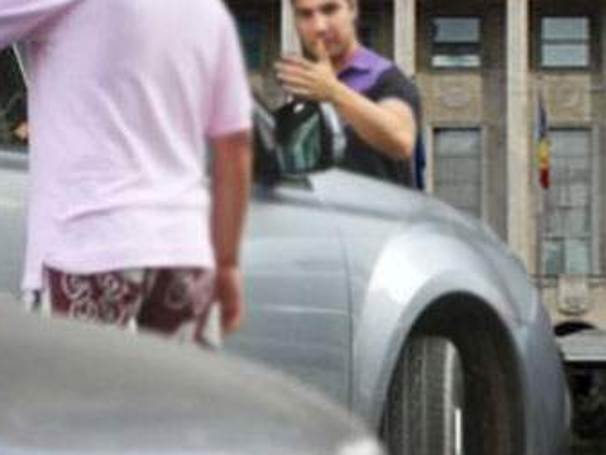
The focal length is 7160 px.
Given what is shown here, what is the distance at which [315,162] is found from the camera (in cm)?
1471

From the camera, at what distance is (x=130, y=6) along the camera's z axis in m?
12.3

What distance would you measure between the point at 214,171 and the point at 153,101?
0.34 meters

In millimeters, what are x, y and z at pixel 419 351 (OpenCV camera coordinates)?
(267, 284, 16372)

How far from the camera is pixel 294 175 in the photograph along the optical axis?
595 inches

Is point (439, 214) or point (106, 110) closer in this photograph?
point (106, 110)

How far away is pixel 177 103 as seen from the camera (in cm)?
1233

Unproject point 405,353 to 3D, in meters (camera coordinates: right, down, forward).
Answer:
(0.23, 0.29, 16.36)

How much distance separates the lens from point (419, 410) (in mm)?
16074

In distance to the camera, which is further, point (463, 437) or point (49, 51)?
point (463, 437)

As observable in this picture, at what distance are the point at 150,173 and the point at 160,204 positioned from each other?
56 mm

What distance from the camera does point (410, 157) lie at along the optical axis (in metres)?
16.5

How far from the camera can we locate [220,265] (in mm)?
12517

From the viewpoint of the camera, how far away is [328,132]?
14.8 meters

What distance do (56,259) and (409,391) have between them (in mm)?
4151

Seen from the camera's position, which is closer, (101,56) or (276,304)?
(101,56)

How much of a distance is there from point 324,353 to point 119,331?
16.5 ft

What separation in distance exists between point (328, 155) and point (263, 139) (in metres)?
0.54

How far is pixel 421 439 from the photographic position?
52.5 feet

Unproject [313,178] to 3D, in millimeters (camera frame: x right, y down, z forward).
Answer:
(24, -108, 15924)

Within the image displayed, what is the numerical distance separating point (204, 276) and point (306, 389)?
6.39ft
